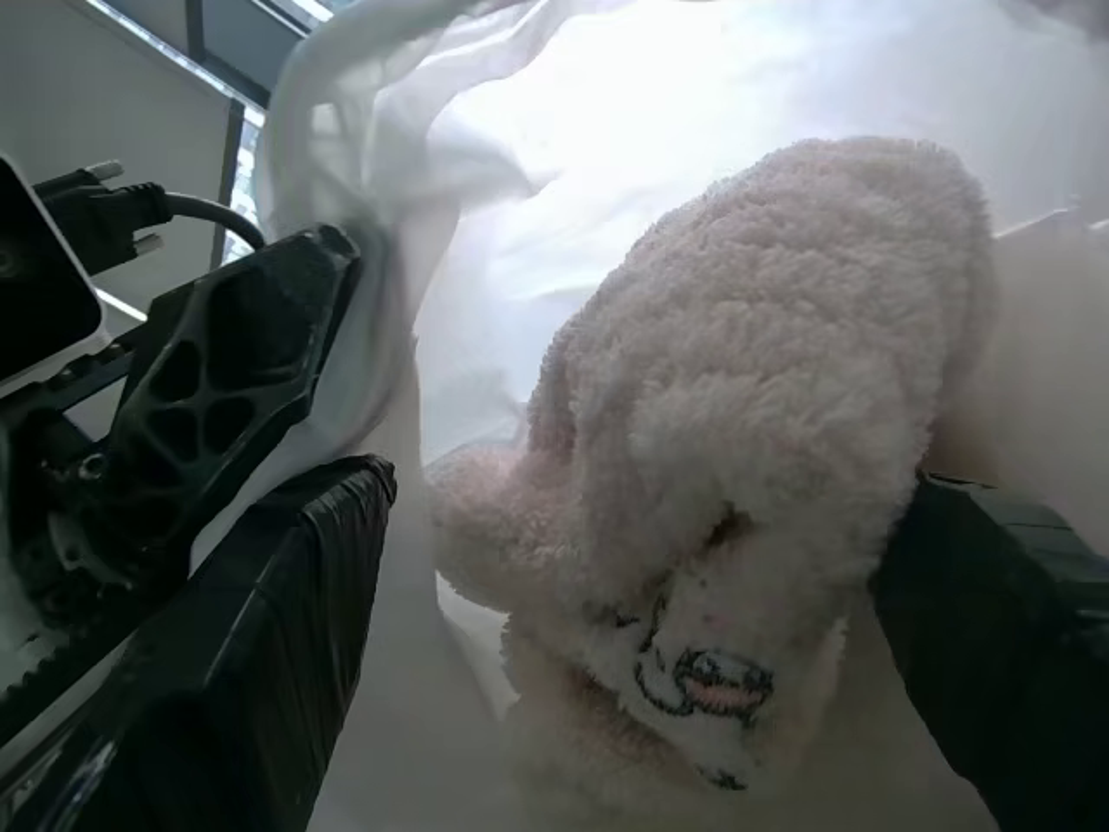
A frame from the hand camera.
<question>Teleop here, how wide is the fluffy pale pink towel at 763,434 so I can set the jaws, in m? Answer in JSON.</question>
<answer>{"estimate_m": 0.053}</answer>
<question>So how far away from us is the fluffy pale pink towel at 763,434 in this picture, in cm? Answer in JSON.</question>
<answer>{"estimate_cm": 7.0}</answer>
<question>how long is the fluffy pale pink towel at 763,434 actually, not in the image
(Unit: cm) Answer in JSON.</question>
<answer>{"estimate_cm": 9.8}</answer>
